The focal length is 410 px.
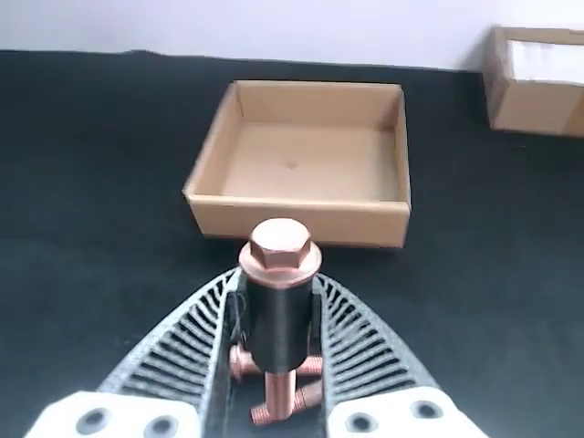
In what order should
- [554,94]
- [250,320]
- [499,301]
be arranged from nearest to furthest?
[250,320] < [499,301] < [554,94]

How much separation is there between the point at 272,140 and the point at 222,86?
13.9cm

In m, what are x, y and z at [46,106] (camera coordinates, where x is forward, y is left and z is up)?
(0.520, 0.302, 0.133)

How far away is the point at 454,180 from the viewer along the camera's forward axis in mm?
370

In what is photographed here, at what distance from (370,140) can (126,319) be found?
0.26 m

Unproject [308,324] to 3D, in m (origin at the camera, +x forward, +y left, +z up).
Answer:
(0.126, -0.006, -0.034)

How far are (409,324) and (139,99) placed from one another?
411 millimetres

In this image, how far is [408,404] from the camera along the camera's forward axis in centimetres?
7.6

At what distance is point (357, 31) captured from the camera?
1.491 ft

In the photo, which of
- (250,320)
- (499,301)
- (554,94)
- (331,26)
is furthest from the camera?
(331,26)

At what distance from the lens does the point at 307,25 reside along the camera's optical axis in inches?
18.10

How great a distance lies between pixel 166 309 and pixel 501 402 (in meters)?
0.22

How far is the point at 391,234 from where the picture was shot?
11.32 inches

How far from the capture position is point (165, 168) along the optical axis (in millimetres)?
415

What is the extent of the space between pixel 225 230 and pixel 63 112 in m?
0.32

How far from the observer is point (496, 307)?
0.916ft

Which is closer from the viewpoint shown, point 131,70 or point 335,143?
point 335,143

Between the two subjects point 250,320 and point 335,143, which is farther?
point 335,143

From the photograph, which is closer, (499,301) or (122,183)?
(499,301)

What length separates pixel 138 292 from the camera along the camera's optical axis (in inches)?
12.14

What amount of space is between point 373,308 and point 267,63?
347mm

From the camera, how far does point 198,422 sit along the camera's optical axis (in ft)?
0.24

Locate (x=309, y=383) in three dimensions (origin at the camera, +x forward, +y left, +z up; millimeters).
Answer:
(253, -13, -104)
